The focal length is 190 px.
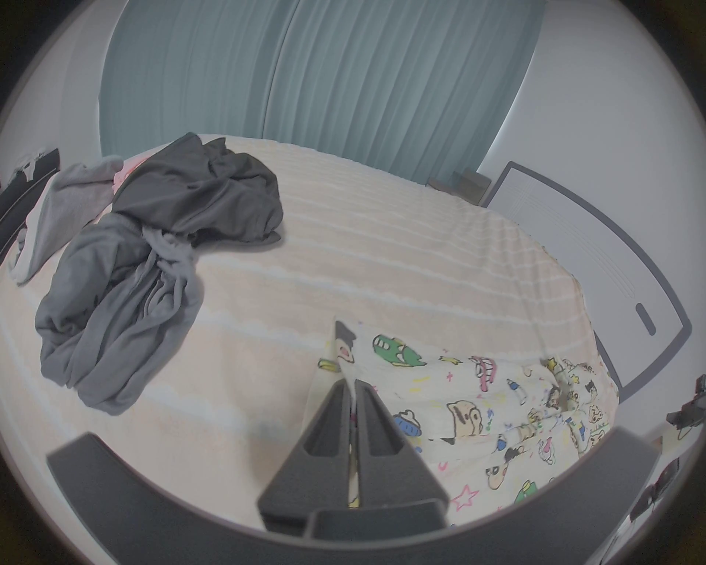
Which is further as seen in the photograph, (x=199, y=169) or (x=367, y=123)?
(x=367, y=123)

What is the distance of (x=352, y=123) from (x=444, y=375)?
4.915 feet

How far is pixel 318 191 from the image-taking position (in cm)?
45.0

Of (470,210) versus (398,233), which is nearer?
(398,233)

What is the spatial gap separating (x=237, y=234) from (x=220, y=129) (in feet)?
4.809

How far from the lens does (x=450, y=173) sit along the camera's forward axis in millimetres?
1394

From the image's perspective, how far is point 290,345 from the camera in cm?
15.9

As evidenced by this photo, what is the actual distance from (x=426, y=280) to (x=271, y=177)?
337 mm

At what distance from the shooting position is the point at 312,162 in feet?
2.224

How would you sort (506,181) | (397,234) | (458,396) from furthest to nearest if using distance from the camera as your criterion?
(506,181) → (397,234) → (458,396)

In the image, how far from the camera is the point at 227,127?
0.932 metres

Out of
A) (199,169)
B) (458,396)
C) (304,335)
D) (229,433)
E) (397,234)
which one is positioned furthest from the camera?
(397,234)

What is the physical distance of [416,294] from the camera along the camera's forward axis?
264mm

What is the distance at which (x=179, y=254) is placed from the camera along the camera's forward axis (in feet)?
0.484

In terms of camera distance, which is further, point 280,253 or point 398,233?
point 398,233

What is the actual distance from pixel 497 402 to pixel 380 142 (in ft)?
5.066

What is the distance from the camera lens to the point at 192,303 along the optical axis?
0.146 meters

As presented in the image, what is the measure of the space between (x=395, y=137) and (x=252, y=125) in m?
0.997

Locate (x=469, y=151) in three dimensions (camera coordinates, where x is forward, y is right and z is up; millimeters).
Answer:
(1236, 977, 1091)

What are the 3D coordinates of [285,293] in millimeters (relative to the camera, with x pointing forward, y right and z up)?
(199, -72, -12)

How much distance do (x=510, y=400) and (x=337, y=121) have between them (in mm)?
1544

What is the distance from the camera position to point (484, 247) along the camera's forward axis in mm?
547

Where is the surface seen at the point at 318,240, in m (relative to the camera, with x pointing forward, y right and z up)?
(0.290, -0.052, 0.066)
